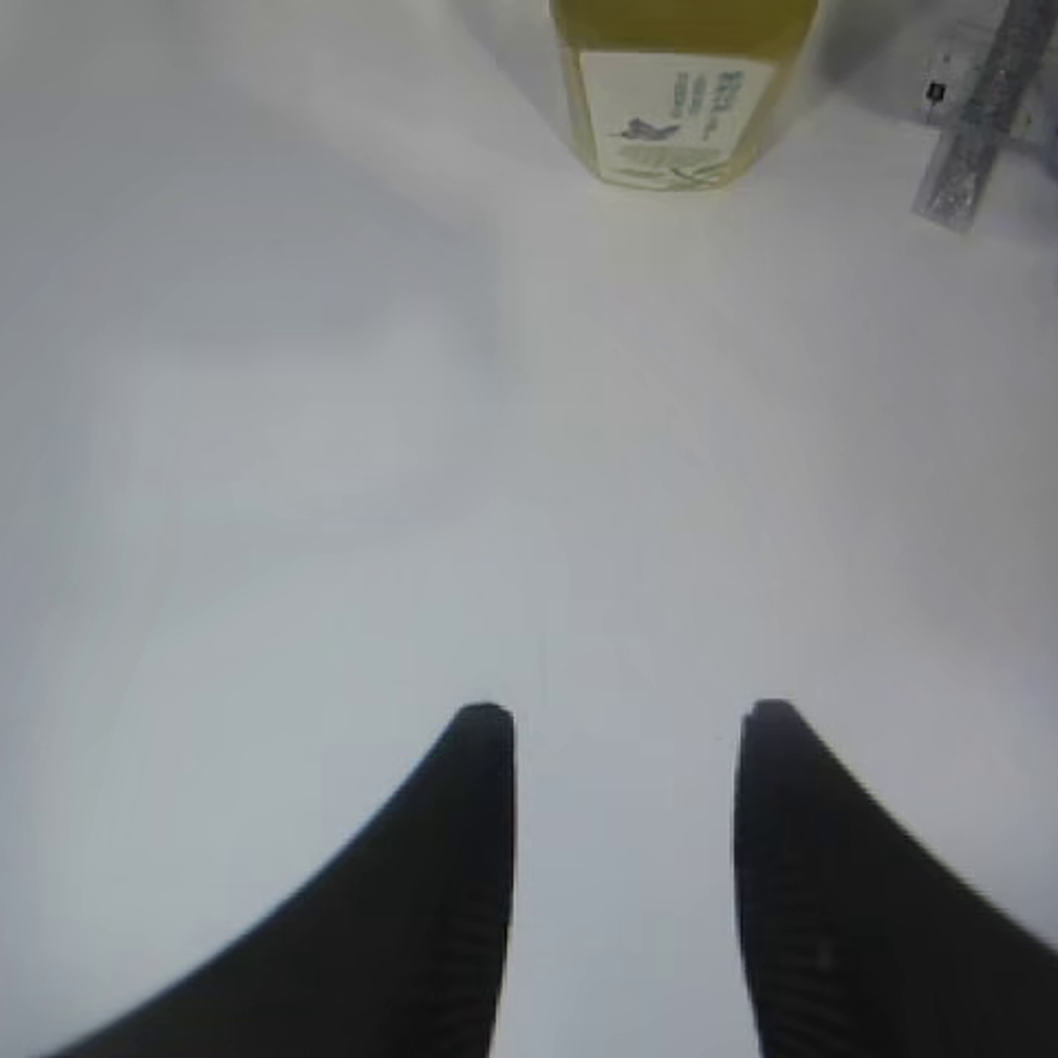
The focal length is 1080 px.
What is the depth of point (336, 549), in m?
0.368
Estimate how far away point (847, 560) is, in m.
0.364
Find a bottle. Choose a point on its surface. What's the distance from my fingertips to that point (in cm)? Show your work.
Where the fingertips would meet: at (624, 778), depth ≈ 12.0 cm
Bottle: at (675, 78), depth ≈ 24.9 cm
Forward = object depth - fingertip depth = 24.9 - 12.0 = 12.9 cm
Right of the fingertips ≈ 1.4 cm
Down from the fingertips ≈ -12.7 cm
Distance = √(forward² + right² + down²) = √(12.9² + 1.4² + (-12.7)²) = 18.2 cm
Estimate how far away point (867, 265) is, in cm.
35.9
